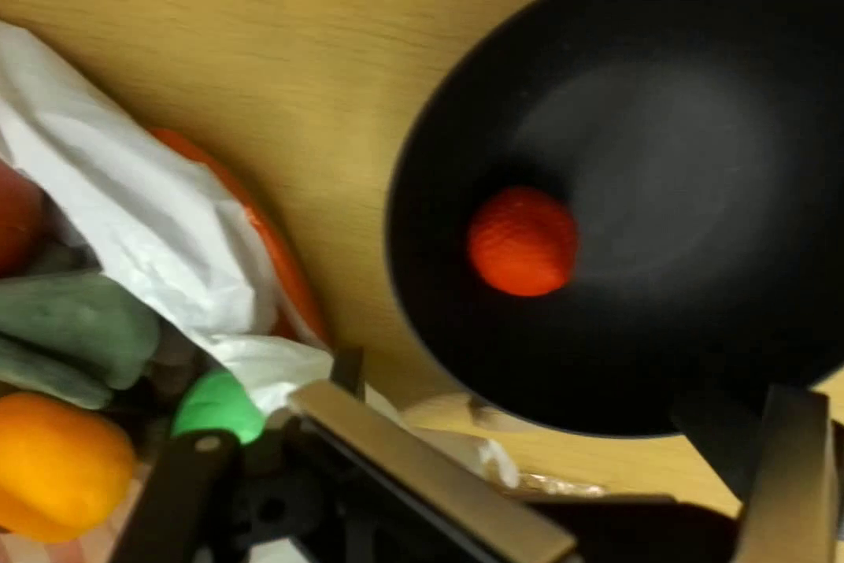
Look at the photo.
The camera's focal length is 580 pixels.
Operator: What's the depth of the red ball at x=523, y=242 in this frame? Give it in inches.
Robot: 9 in
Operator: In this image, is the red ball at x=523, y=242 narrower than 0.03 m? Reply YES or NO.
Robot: NO
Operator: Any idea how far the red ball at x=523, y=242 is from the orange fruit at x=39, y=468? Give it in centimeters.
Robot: 22 cm
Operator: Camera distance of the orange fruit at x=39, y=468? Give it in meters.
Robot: 0.24 m
